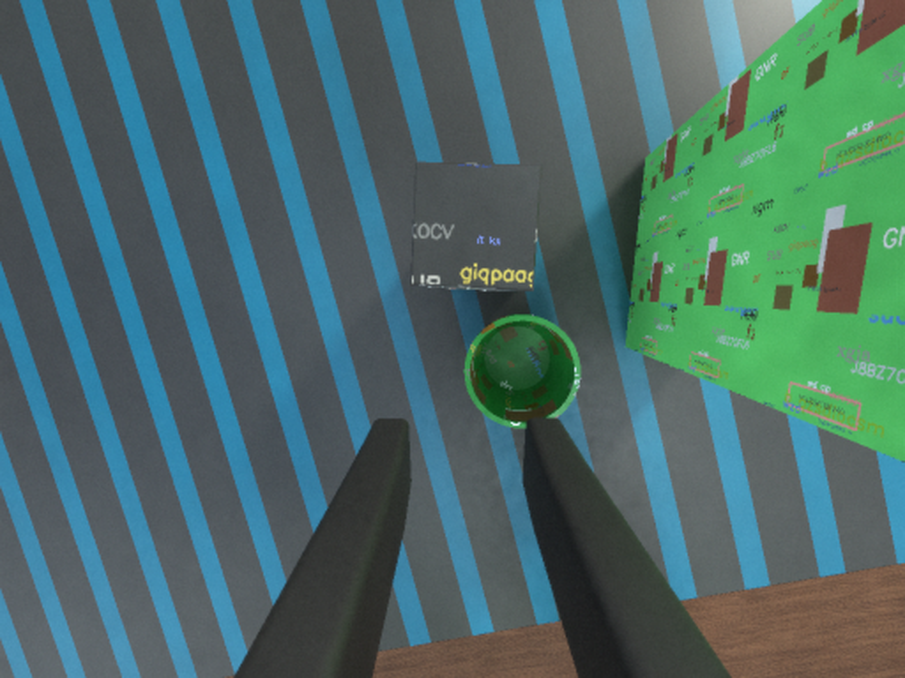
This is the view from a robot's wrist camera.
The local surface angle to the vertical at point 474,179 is 90 degrees.
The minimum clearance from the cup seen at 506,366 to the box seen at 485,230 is 0.6 inches.
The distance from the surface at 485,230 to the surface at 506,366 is 6.7 inches.
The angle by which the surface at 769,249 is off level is 90 degrees.
